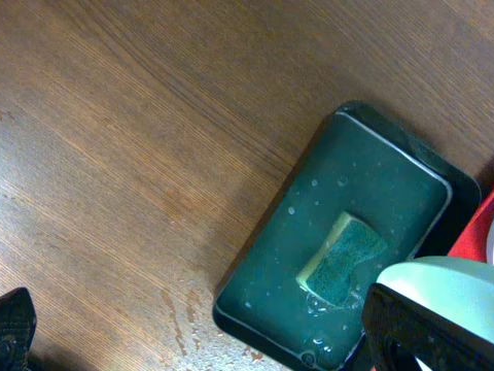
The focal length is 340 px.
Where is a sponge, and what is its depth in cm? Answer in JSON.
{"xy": [342, 261], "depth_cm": 36.0}
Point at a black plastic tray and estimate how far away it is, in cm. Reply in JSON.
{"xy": [355, 196], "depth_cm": 37.4}
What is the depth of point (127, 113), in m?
0.352
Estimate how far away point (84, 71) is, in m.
0.346
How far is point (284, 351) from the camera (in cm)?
38.0
